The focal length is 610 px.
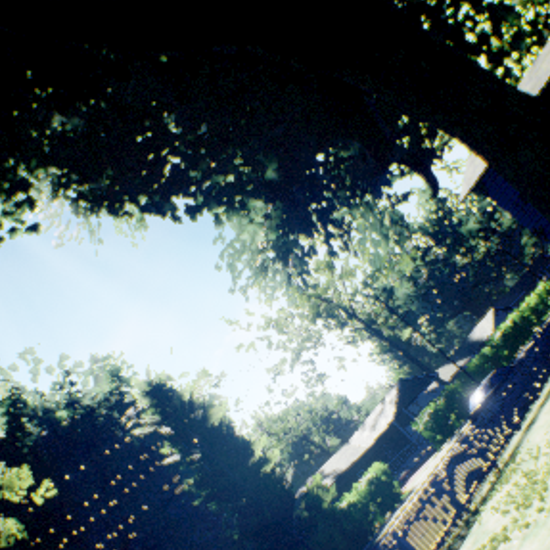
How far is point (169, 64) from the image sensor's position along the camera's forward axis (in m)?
19.3

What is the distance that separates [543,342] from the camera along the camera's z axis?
24.4 meters

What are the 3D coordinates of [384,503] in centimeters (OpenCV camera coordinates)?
(676, 1409, 3578)

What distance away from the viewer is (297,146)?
69.0 ft

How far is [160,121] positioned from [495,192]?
20368 mm

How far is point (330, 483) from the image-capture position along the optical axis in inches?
1957

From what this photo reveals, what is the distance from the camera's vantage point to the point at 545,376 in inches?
877

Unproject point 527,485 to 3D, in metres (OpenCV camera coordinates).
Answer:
(5.20, 4.33, 11.88)

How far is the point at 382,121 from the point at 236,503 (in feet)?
92.4

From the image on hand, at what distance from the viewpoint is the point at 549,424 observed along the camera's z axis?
1554 cm

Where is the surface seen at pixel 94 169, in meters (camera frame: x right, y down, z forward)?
(-5.69, -3.16, 20.53)

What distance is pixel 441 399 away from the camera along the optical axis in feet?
153

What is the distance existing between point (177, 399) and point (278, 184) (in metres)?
26.8

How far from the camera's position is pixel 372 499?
1417 inches

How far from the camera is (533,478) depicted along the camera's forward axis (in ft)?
39.9
